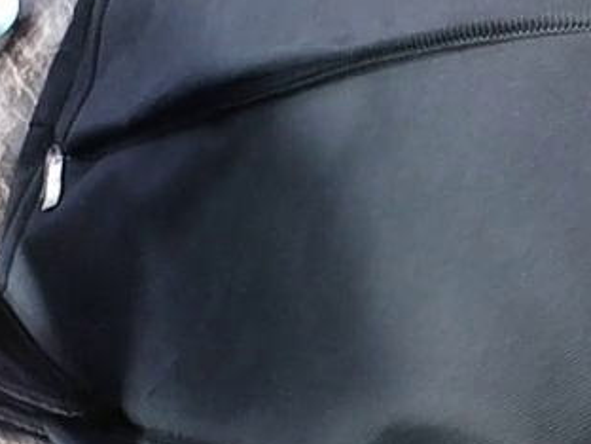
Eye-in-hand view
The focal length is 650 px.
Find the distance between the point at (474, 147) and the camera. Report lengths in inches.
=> 6 in.
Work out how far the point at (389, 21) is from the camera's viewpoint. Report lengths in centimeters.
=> 18 cm.
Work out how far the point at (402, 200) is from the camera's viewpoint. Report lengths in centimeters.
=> 16 cm.
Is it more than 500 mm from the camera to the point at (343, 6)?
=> No.
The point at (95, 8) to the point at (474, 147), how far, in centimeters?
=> 21 cm.
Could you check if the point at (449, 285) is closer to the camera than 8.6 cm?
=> No.
